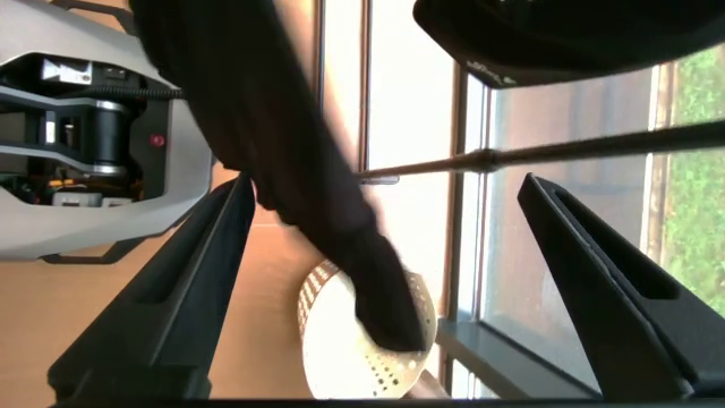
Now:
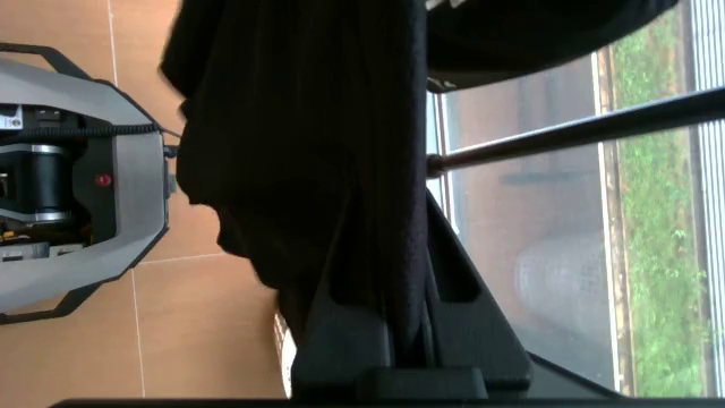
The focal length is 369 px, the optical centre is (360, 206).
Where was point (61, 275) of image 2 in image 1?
[111, 225]
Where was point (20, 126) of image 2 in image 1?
[89, 81]
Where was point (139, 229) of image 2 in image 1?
[185, 191]
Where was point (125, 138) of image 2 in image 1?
[180, 103]
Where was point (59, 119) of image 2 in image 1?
[123, 78]
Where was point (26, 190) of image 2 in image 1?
[88, 143]
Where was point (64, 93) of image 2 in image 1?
[130, 54]
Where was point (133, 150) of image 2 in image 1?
[187, 114]
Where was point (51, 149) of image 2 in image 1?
[114, 106]
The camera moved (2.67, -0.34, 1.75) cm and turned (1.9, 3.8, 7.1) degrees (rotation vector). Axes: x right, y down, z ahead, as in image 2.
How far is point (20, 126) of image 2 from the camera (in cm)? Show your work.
In image 1: (89, 81)
Lens distortion: small
Without the rotation = (89, 81) rotated by (-1.9, -3.8, -7.1) degrees = (39, 125)
Shift in x = 39 - 20 = 19 px
Pixels from centre = 39 - 360 = -321 px
Depth = (focal length * move right - pixels from centre * move ahead) / shift = (369 * 2.67 - (-321) * 1.75) / 19 = (985.23 - (-561.75)) / 19 = 1546.98 / 19 = 81.4 cm
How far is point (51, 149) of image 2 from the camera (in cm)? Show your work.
In image 1: (114, 106)
Lens distortion: small
Without the rotation = (114, 106) rotated by (-1.9, -3.8, -7.1) degrees = (69, 148)
Shift in x = 69 - 51 = 18 px
Pixels from centre = 69 - 360 = -291 px
Depth = (focal length * move right - pixels from centre * move ahead) / shift = (369 * 2.67 - (-291) * 1.75) / 18 = (985.23 - (-509.25)) / 18 = 1494.48 / 18 = 83.0 cm
